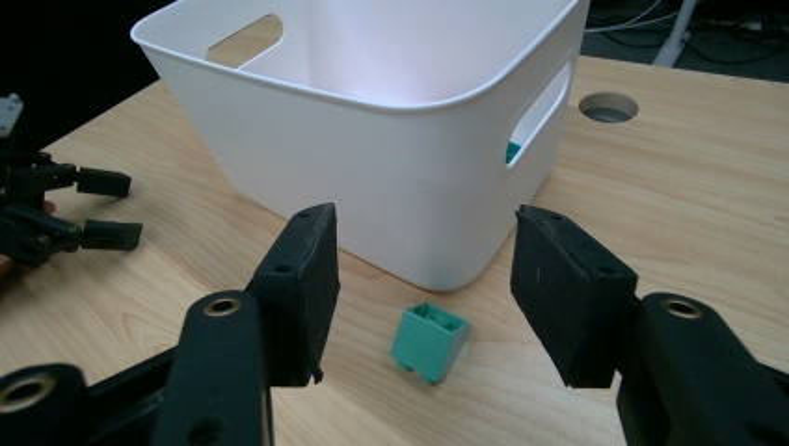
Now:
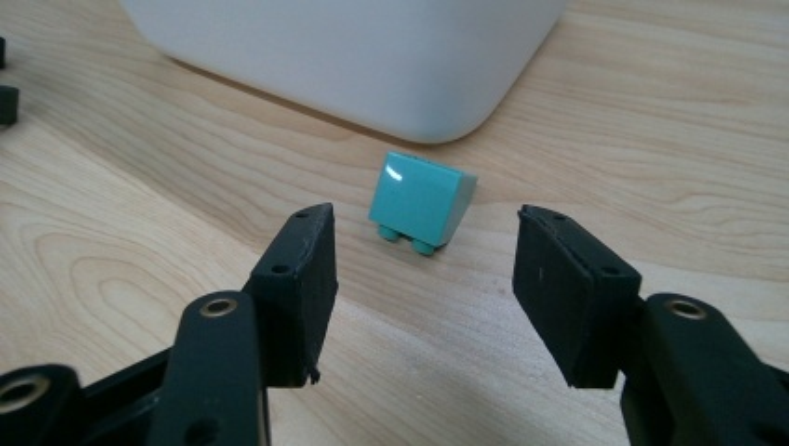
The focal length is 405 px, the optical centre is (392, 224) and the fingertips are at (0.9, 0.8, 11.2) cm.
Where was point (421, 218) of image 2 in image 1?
[429, 352]
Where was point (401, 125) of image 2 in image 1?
[414, 271]
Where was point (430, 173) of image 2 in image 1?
[437, 316]
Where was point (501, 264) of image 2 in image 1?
[485, 395]
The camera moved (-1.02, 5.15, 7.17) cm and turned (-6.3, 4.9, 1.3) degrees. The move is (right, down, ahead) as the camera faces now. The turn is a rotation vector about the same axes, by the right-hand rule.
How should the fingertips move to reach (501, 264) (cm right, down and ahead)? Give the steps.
Match in image 1: (485, 395)
Lens distortion: small
Corrected for the turn = (485, 395) rotated by (6.3, -4.9, -1.3) degrees = (449, 341)
Shift in y = 341 - 264 = 77 px
Pixels from centre = 341 - 224 = 117 px
Depth = (focal length * move down - pixels from centre * move ahead) / shift = (405 * 5.15 - 117 * 7.17) / 77 = (2085.75 - 838.89) / 77 = 1246.86 / 77 = 16.2 cm
Right of the camera = (x - centre x) * depth / focal length = (501 - 392) * 16.2 / 405 = 4.4 cm
Down from the camera = (y - centre y) * depth / focal length = (264 - 224) * 16.2 / 405 = 1.6 cm
From the fingertips = (right, down, depth) - fingertips = (4.4, 1.6, 16.2) - (0.9, 0.8, 11.2) = (3.5, 0.8, 5.0) cm
Is that point where the fingertips would close? no
